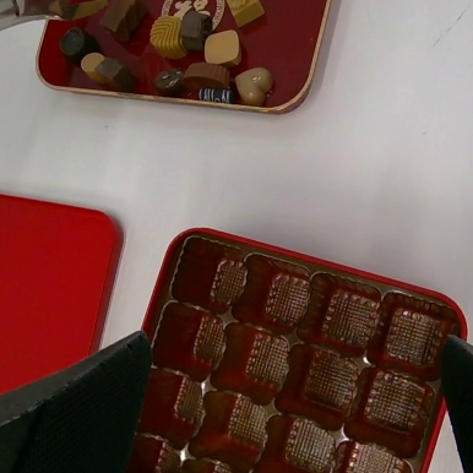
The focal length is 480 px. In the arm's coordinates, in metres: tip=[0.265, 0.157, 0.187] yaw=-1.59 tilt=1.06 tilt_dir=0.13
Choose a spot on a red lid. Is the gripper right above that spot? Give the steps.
Red lid: at (10, 299)
Spot straight below the gripper: (366, 359)
Offset right in the image ~ -0.290 m
Offset up in the image ~ 0.048 m
Image right, in the arm's axes = (cos(yaw), sin(yaw)) = (cos(-1.59), sin(-1.59)) = (-0.019, -1.000)
Image up, in the arm's axes = (-sin(yaw), cos(yaw)) = (1.000, -0.019)
Move = offset right * image right + offset up * image up = -0.290 * (-0.019, -1.000) + 0.048 * (1.000, -0.019) = (0.054, 0.289) m
New position = tip + move = (0.265, 0.157) + (0.054, 0.289) = (0.319, 0.446) m
Length of the move = sqrt(0.054**2 + 0.289**2) = 0.294 m
Lined up (within 0.02 m)? 0.294 >= 0.02, so no
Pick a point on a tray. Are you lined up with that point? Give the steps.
Tray: at (282, 42)
Spot straight below the gripper: (366, 359)
Offset right in the image ~ -0.059 m
Offset up in the image ~ 0.234 m
Image right, in the arm's axes = (cos(yaw), sin(yaw)) = (cos(-1.59), sin(-1.59)) = (-0.019, -1.000)
Image up, in the arm's axes = (-sin(yaw), cos(yaw)) = (1.000, -0.019)
Move = offset right * image right + offset up * image up = -0.059 * (-0.019, -1.000) + 0.234 * (1.000, -0.019) = (0.235, 0.055) m
New position = tip + move = (0.265, 0.157) + (0.235, 0.055) = (0.500, 0.212) m
Length of the move = sqrt(0.235**2 + 0.055**2) = 0.241 m
Lined up (within 0.02 m)? 0.241 >= 0.02, so no
